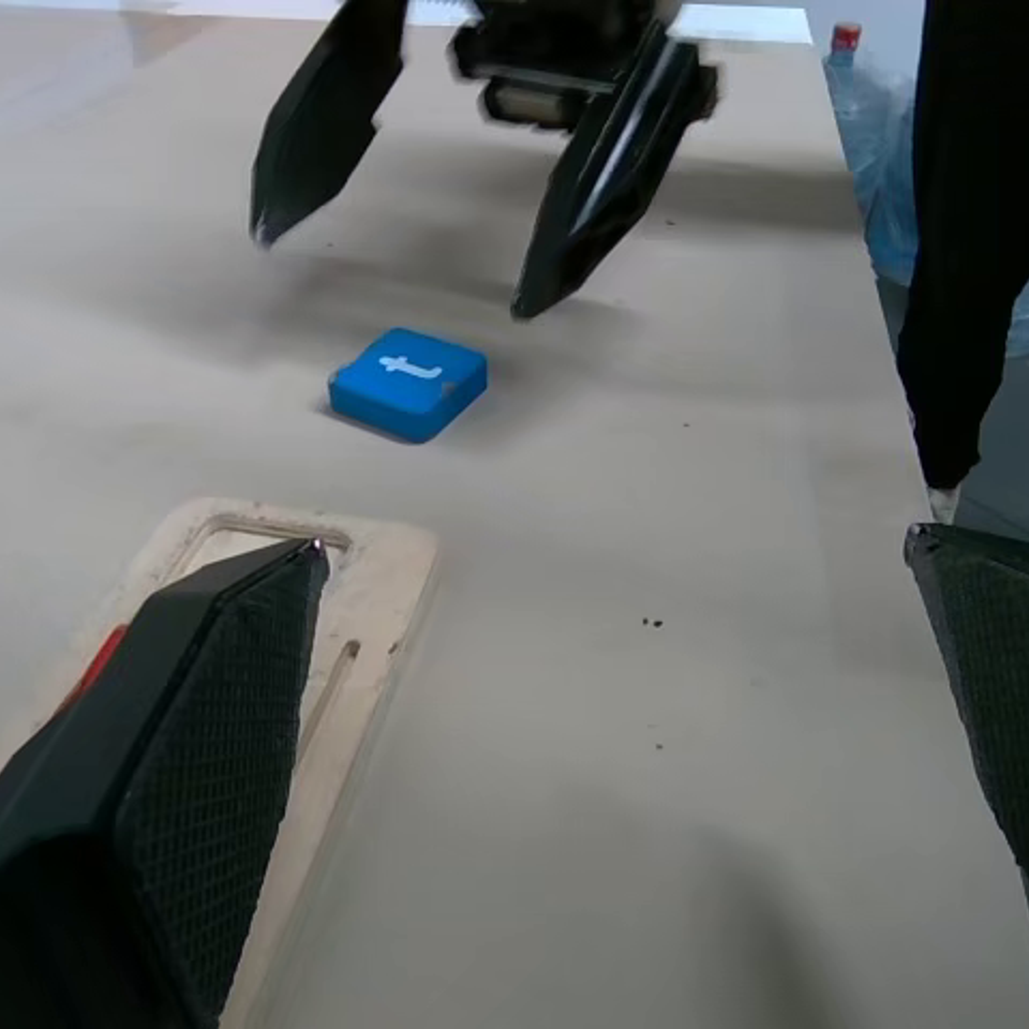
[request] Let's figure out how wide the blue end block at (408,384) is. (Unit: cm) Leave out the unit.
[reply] 3.3
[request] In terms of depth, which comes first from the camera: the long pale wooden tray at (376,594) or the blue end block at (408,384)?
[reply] long pale wooden tray
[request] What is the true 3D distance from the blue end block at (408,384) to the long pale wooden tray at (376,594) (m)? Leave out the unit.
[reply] 0.065
